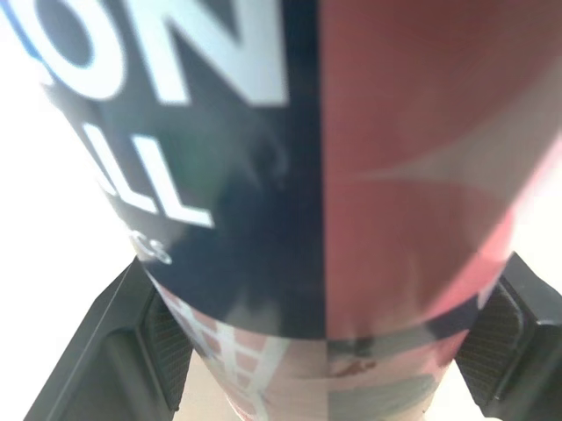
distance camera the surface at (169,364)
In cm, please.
6.4 cm
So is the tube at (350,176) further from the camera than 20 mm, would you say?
Yes
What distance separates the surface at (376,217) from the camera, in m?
0.040 m
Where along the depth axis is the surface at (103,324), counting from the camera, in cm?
5.7 cm
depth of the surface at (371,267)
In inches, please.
1.7 in
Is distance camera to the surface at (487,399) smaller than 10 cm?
Yes
